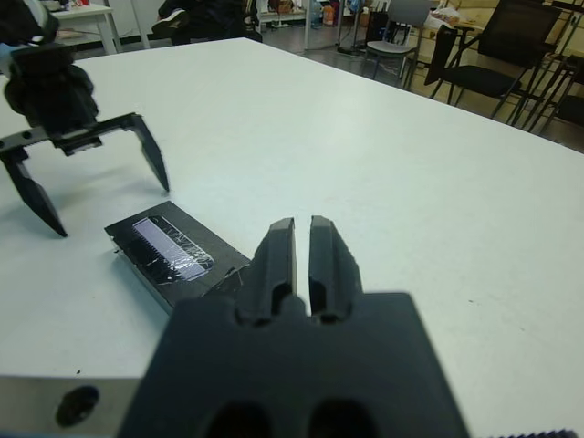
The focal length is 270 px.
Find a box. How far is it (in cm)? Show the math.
Position in the image: (177, 255)
Edge pixels: (144, 282), (208, 229)
Size in the image = √((208 - 144)² + (282 - 229)²) = 83 px
Physical size ≈ 5.9 cm
Depth = focal length × physical size / size in the image = 270 × 5.9 / 83 = 19.2 cm
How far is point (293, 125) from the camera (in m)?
0.417
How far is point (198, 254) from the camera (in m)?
0.200
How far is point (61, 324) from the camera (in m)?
0.178
